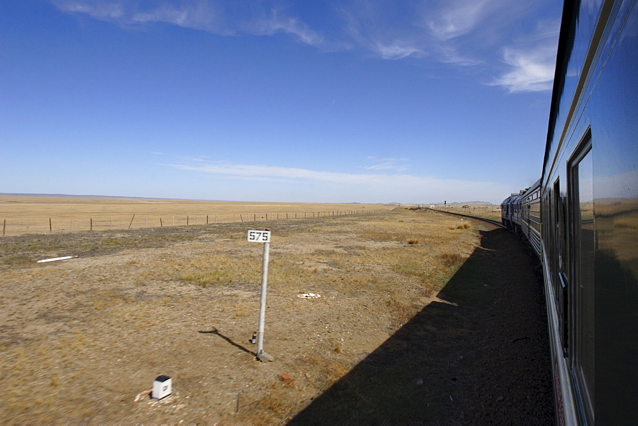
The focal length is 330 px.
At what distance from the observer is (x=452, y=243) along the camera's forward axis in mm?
21594

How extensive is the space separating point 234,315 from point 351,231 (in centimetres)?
2465

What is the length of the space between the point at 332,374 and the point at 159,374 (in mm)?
2743

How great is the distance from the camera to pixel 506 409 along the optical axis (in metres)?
4.39

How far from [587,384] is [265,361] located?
4.96 m

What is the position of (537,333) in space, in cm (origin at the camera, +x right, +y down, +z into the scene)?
(447, 247, 681)

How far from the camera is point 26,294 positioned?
31.5ft

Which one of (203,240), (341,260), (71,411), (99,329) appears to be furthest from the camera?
(203,240)

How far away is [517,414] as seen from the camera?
4285 mm

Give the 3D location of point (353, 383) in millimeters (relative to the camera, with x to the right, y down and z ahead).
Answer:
(536, 2629, 5125)

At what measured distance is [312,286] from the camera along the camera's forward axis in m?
10.9

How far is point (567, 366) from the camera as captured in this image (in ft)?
8.29

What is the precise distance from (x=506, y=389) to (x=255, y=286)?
7.83m

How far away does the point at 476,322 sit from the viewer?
25.6 feet

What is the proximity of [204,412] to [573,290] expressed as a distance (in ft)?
14.4

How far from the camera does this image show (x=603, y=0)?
50.2 inches

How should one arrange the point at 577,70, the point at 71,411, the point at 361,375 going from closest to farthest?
1. the point at 577,70
2. the point at 71,411
3. the point at 361,375

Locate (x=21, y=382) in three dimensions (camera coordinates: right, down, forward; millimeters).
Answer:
(-4389, 2507, 4906)

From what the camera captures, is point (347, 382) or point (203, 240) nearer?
point (347, 382)

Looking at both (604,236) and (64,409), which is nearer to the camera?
(604,236)

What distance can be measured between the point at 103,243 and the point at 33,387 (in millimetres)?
18782

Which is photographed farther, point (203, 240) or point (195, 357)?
point (203, 240)

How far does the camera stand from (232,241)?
22688 mm
